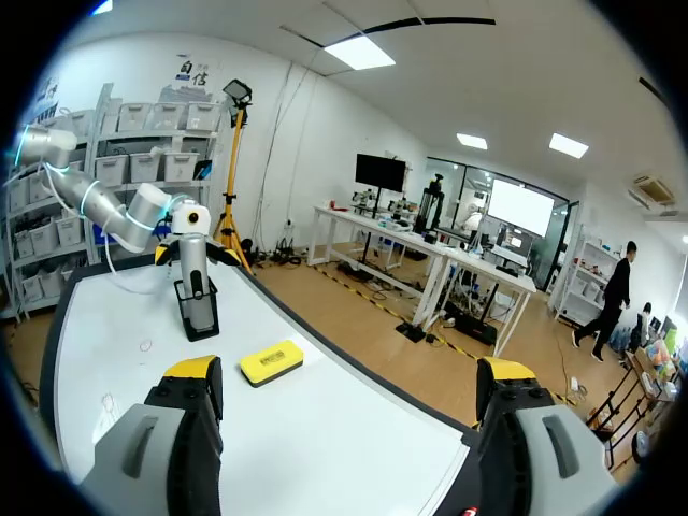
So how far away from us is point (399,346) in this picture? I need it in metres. 1.664 m
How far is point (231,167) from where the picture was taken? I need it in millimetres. 1617 mm
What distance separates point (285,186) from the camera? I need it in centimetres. 276.4 cm
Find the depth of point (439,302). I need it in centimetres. 239.1 cm
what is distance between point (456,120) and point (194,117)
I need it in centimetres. 385.6 cm
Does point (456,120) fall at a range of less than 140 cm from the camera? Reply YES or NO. NO
